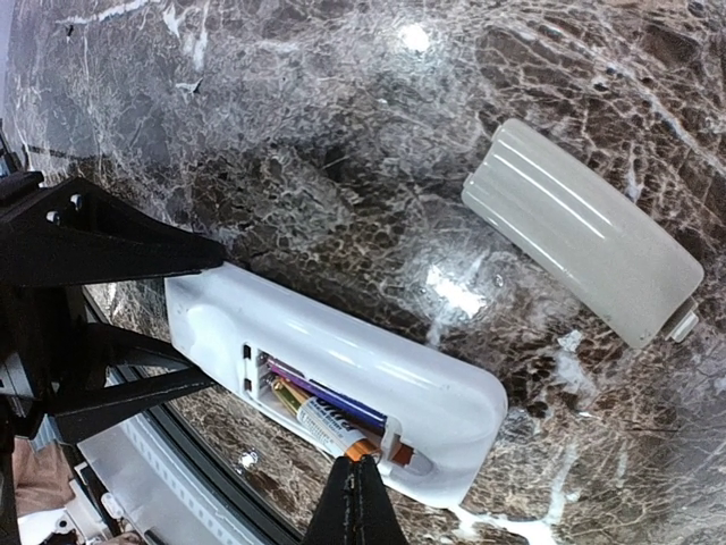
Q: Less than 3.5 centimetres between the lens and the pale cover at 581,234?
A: no
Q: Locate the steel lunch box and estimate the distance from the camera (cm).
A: not in the image
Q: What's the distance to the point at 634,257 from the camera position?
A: 6.5 centimetres
